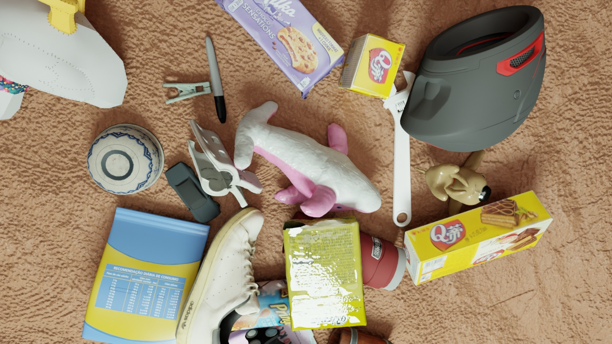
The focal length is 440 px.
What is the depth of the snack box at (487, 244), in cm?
75.5
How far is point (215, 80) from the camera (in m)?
0.689
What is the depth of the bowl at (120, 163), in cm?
69.0
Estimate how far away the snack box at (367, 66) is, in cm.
67.7
